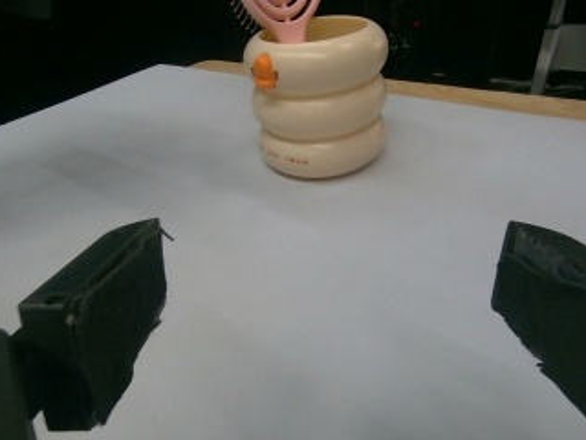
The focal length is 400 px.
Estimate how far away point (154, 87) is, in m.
0.55
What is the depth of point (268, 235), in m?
0.26
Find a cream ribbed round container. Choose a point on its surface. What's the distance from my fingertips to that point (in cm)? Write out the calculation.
Where the fingertips would meet: pixel (320, 243), depth ≈ 11.2 cm
Cream ribbed round container: pixel (319, 87), depth ≈ 25.7 cm
Ahead = object depth - fingertip depth = 25.7 - 11.2 = 14.5 cm
Right of the fingertips ≈ 1.1 cm
Down from the fingertips ≈ -9.2 cm
Distance = √(ahead² + right² + down²) = √(14.5² + 1.1² + (-9.2)²) = 17.2 cm
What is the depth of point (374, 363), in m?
0.18
